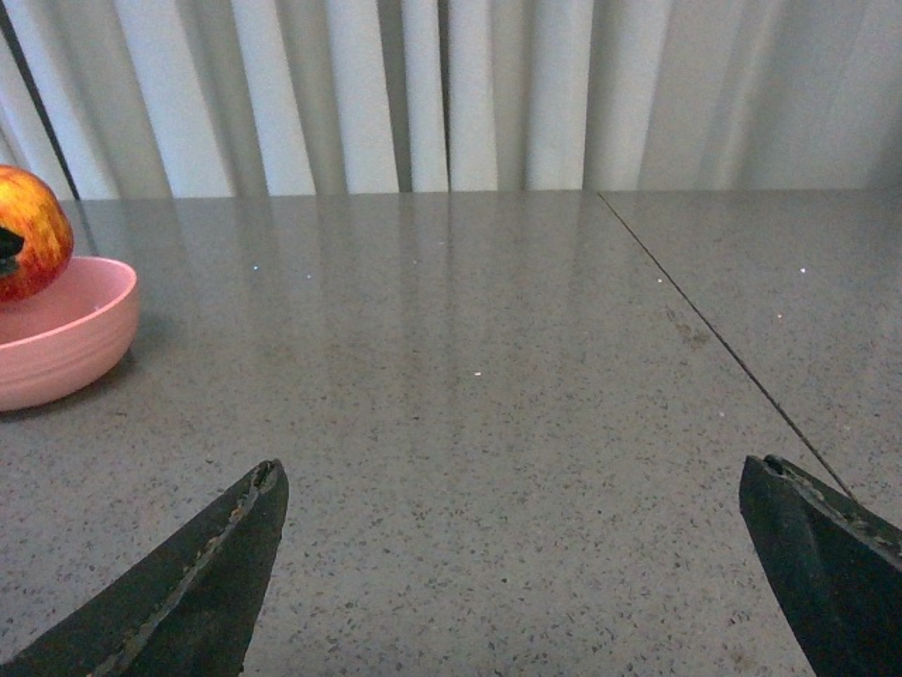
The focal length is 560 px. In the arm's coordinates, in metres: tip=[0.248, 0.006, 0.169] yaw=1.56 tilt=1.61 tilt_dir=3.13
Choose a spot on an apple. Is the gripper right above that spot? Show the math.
Apple: pixel (31, 233)
Where the gripper would land: below the picture
Offset right in the picture ≈ -0.249 m
Offset up in the picture ≈ 0.231 m
Picture right, in the arm's axes = (cos(yaw), sin(yaw)) = (cos(1.56), sin(1.56)) = (0.011, 1.000)
Picture up, in the arm's axes = (-sin(yaw), cos(yaw)) = (-1.000, 0.011)
Move = offset right * picture right + offset up * picture up = -0.249 * (0.011, 1.000) + 0.231 * (-1.000, 0.011) = (-0.234, -0.246) m
Target = tip + move = (0.248, 0.006) + (-0.234, -0.246) = (0.014, -0.240) m
Distance to move = sqrt((-0.234)^2 + (-0.246)^2) = 0.340 m
Lined up (within 0.02 m)? 0.340 >= 0.02, so no
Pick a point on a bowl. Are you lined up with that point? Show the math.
Bowl: pixel (64, 346)
Where the gripper would land: below the picture
Offset right in the picture ≈ -0.214 m
Offset up in the picture ≈ 0.180 m
Picture right, in the arm's axes = (cos(yaw), sin(yaw)) = (cos(1.56), sin(1.56)) = (0.011, 1.000)
Picture up, in the arm's axes = (-sin(yaw), cos(yaw)) = (-1.000, 0.011)
Move = offset right * picture right + offset up * picture up = -0.214 * (0.011, 1.000) + 0.180 * (-1.000, 0.011) = (-0.182, -0.212) m
Target = tip + move = (0.248, 0.006) + (-0.182, -0.212) = (0.066, -0.206) m
Distance to move = sqrt((-0.182)^2 + (-0.212)^2) = 0.279 m
Lined up (within 0.02 m)? 0.279 >= 0.02, so no
